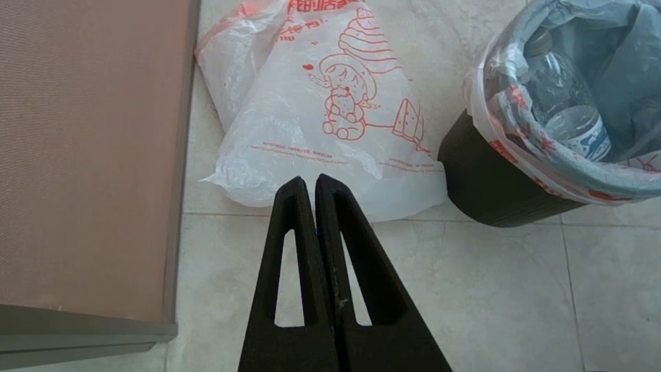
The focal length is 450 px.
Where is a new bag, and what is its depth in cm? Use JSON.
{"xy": [316, 129], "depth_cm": 60.6}
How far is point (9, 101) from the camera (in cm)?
24.9
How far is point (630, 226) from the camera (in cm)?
71.5
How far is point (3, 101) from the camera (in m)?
0.244
